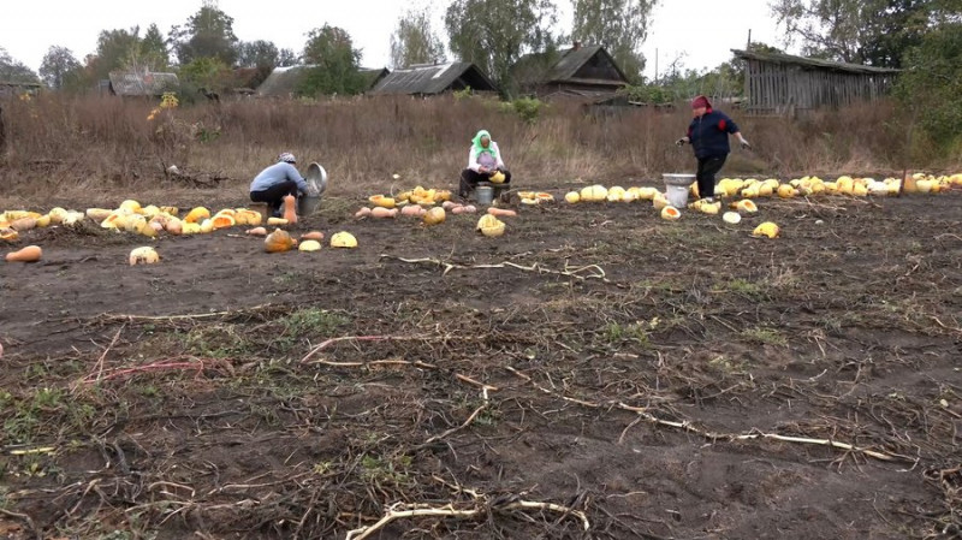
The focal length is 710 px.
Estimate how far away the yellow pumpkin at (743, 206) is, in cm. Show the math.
Endpoints: (730, 206), (757, 206)
True size ~ 34.4 cm
Size in pixels = 757 - 730 = 27 px
Distance from the camera = focal length * true size / size in pixels = 710 * 34.4 / 27 = 904.6 cm
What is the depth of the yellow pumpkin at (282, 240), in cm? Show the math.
Endpoints: (264, 241), (297, 241)
True size ~ 28.8 cm
Size in pixels = 297 - 264 = 33 px
Distance from the camera = focal length * true size / size in pixels = 710 * 28.8 / 33 = 619.6 cm
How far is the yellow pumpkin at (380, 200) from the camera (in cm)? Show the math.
Endpoints: (368, 199), (395, 203)
True size ~ 36.0 cm
Size in pixels = sqrt((395 - 368)**2 + (203 - 199)**2) = 27 px
Distance from the camera = focal length * true size / size in pixels = 710 * 36.0 / 27 = 946.7 cm
